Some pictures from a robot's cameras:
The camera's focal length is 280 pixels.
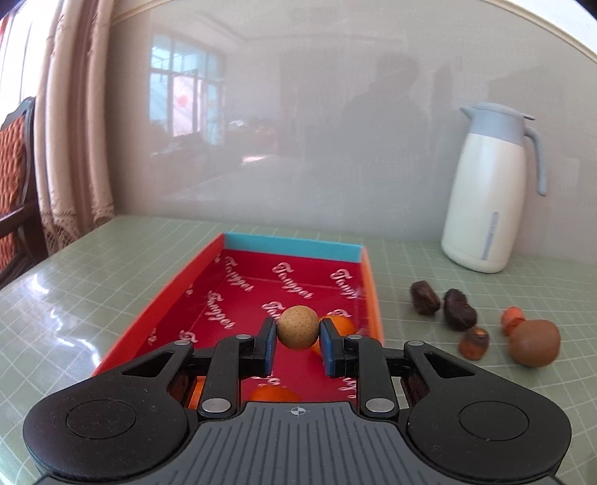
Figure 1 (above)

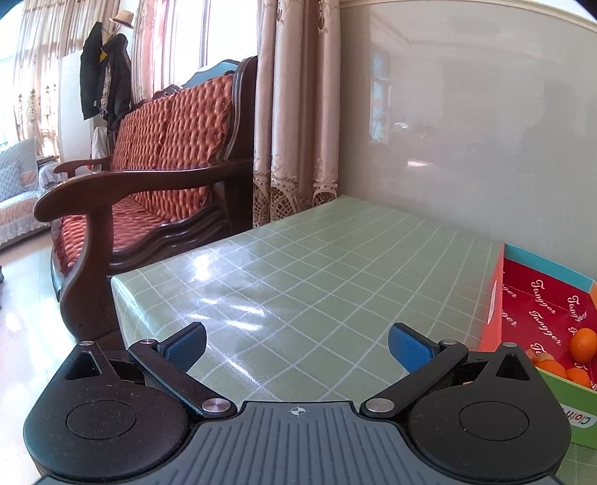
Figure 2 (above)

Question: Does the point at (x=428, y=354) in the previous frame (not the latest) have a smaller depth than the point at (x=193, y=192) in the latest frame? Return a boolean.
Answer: true

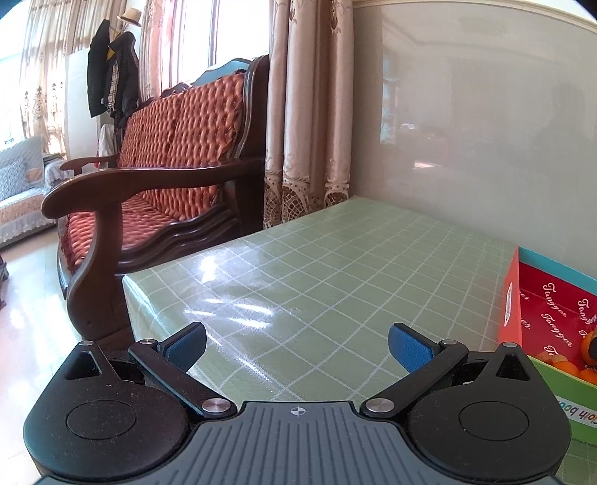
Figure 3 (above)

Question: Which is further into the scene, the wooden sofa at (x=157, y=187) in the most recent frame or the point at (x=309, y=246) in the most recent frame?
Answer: the wooden sofa at (x=157, y=187) in the most recent frame

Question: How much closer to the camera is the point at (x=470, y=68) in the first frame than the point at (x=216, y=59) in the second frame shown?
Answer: 693 mm

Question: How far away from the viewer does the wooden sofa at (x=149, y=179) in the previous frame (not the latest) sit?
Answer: 521 mm

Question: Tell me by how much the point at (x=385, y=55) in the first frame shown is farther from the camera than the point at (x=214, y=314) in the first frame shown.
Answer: 109 mm

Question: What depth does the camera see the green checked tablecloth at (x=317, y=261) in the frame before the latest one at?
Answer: 356 mm

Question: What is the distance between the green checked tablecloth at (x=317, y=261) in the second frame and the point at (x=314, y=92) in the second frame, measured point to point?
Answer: 459 mm

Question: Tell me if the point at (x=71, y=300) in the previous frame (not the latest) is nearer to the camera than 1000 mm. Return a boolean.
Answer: true

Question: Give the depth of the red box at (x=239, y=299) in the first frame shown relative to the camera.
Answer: 299 mm

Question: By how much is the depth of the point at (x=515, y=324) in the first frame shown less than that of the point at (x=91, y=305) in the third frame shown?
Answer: 268 mm

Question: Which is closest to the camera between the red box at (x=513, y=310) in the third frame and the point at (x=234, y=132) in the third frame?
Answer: the red box at (x=513, y=310) in the third frame

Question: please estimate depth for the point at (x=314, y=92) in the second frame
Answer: 583 mm

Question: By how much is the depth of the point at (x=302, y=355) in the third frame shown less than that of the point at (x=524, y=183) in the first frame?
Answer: 107 mm

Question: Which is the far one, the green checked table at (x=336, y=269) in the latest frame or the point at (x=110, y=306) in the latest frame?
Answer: the point at (x=110, y=306) in the latest frame

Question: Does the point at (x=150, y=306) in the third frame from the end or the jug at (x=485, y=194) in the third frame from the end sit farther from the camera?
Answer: the jug at (x=485, y=194) in the third frame from the end

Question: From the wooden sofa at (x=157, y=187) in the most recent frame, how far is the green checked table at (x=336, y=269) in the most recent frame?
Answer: 432 mm

